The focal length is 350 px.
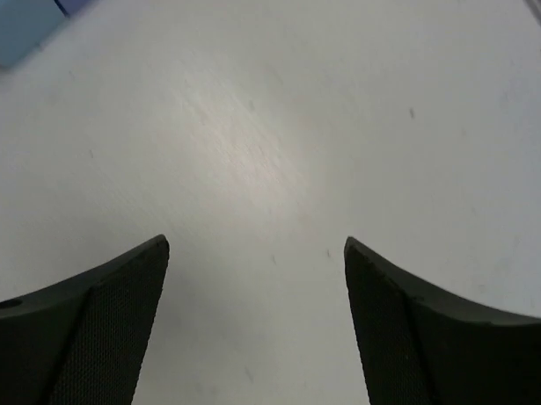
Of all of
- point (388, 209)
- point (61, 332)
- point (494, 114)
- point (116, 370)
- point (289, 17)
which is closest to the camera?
point (61, 332)

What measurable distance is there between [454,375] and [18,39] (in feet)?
1.253

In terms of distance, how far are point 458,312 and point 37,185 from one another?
1.174ft

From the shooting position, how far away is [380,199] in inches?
15.47

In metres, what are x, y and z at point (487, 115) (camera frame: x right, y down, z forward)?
(0.269, -0.108, 0.423)

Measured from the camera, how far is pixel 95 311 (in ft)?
0.285

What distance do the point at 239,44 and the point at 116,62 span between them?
0.123 metres

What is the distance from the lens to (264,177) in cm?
36.3

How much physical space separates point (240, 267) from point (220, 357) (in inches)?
3.81

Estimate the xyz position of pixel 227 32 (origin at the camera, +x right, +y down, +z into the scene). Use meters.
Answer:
(-0.044, -0.174, 0.353)

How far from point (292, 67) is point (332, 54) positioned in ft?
0.160

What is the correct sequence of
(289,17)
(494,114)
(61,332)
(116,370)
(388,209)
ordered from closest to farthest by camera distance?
1. (61,332)
2. (116,370)
3. (289,17)
4. (388,209)
5. (494,114)

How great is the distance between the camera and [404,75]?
398 mm

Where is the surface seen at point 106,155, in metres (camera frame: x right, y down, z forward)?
(-0.158, -0.045, 0.330)

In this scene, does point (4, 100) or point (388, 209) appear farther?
point (388, 209)

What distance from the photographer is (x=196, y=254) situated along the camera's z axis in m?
0.350

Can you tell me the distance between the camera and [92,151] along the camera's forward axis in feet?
1.075

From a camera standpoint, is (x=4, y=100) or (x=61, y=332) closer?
(x=61, y=332)

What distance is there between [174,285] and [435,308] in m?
0.308

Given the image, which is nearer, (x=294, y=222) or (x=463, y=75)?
(x=294, y=222)

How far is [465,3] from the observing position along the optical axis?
415mm

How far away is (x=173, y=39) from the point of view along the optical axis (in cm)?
34.2

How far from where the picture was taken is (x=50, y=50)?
0.318 meters
